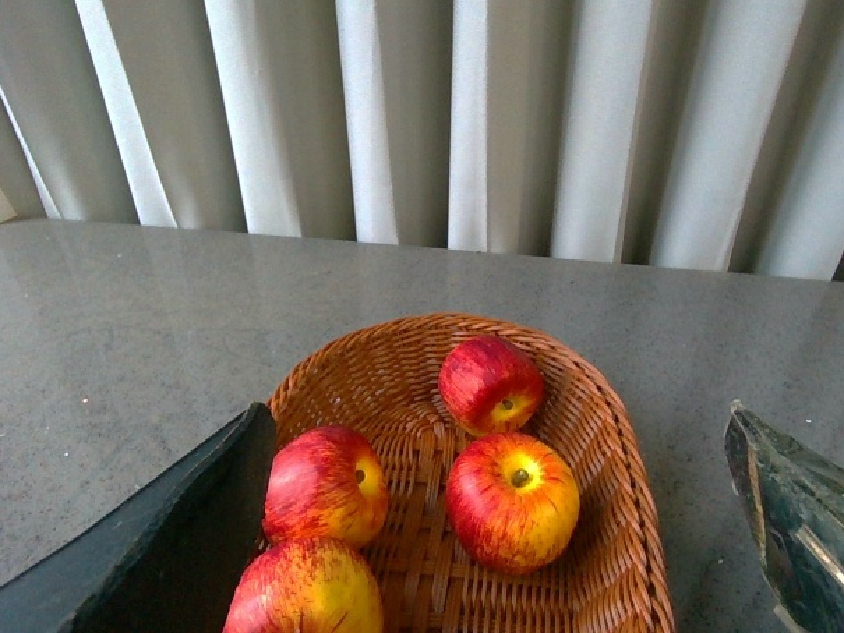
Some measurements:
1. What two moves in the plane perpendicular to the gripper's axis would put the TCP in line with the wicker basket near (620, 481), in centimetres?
The gripper should go 8.8 centimetres to the right and 16.8 centimetres down.
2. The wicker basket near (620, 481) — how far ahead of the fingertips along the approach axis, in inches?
The wicker basket near (620, 481) is 5.5 inches ahead.
